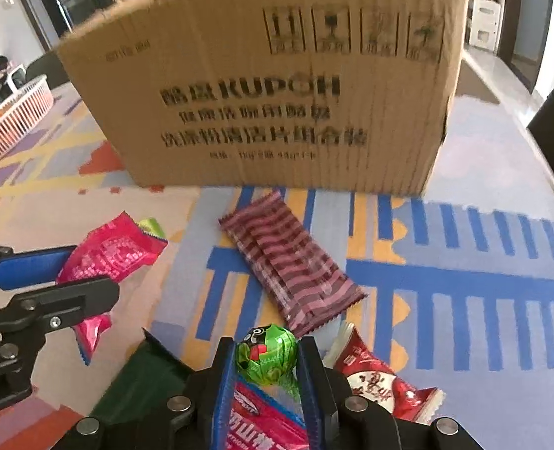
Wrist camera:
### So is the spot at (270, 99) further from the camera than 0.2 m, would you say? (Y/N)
N.

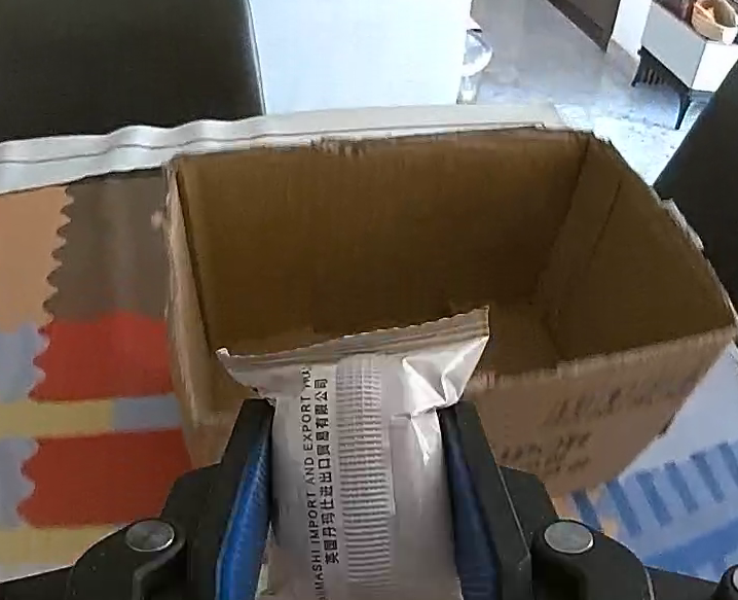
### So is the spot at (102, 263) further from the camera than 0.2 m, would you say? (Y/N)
Y.

